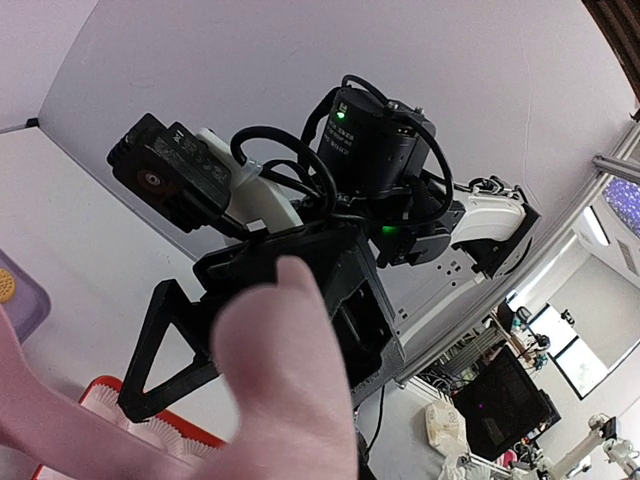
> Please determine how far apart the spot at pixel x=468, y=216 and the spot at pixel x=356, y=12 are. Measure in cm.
42.4
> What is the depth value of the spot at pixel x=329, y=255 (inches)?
4.8
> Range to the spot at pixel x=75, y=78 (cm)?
53.5
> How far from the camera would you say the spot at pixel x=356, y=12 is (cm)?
49.9
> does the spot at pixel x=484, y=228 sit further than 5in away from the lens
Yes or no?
yes
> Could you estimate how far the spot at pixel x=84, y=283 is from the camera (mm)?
393
